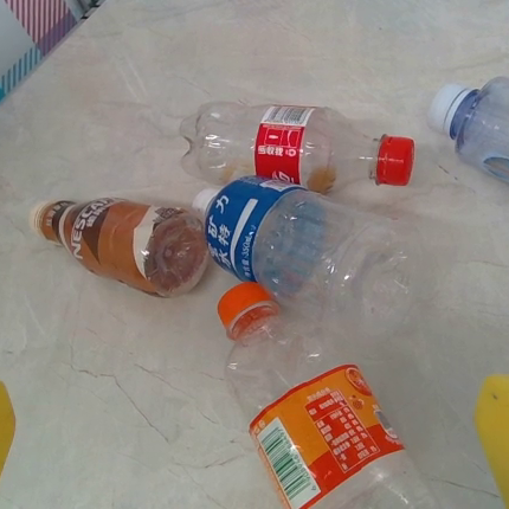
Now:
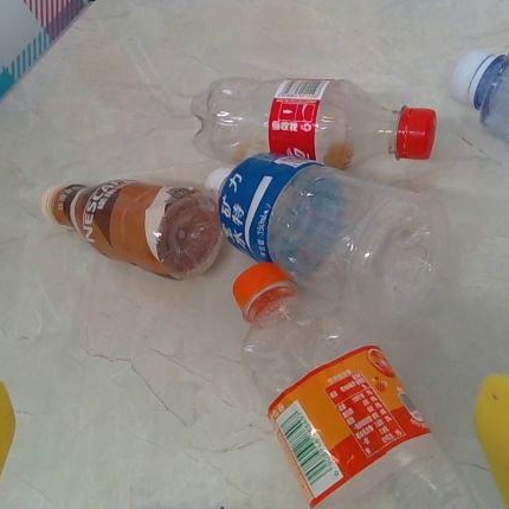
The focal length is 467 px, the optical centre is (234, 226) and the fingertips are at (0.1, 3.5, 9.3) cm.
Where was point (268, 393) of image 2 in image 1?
[249, 410]
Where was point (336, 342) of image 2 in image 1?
[316, 361]
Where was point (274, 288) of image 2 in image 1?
[257, 307]
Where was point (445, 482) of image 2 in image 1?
[417, 497]
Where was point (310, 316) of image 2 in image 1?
[292, 335]
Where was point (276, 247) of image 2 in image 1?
[260, 268]
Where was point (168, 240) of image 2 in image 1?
[155, 259]
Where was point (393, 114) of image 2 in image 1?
[374, 141]
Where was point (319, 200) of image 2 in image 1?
[302, 224]
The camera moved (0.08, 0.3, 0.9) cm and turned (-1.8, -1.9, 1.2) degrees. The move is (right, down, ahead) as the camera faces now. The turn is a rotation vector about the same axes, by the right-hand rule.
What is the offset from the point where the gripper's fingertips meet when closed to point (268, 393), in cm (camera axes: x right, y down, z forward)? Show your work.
In image 1: (249, 410)
Lens distortion: small
With the camera's turn undone = (249, 410) rotated by (1.8, 1.9, -1.2) degrees = (268, 393)
Parallax in x = 268 − 268 = 0 px, too small to triangulate
Depth by eye ≈ 20.4 cm
Right of the camera = (x − centre x) × depth / focal length = (268 − 234) × 20.4 / 467 = 1.5 cm
Down from the camera = (y − centre y) × depth / focal length = (393 − 226) × 20.4 / 467 = 7.3 cm
From the fingertips = (right, down, depth) − fingertips = (1.5, 7.3, 20.4) − (0.1, 3.5, 9.3) = (1.4, 3.8, 11.1) cm
Between the fingers? no
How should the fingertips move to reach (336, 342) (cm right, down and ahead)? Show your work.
In image 1: (316, 361)
Lens distortion: small
With the camera's turn undone = (316, 361) rotated by (1.8, 1.9, -1.2) degrees = (334, 344)
Parallax in x = 334 − 336 = -2 px, too small to triangulate
Depth by eye ≈ 22.1 cm
Right of the camera = (x − centre x) × depth / focal length = (336 − 234) × 22.1 / 467 = 4.8 cm
Down from the camera = (y − centre y) × depth / focal length = (342 − 226) × 22.1 / 467 = 5.5 cm
From the fingertips = (right, down, depth) − fingertips = (4.8, 5.5, 22.1) − (0.1, 3.5, 9.3) = (4.7, 2.0, 12.8) cm
Between the fingers? no
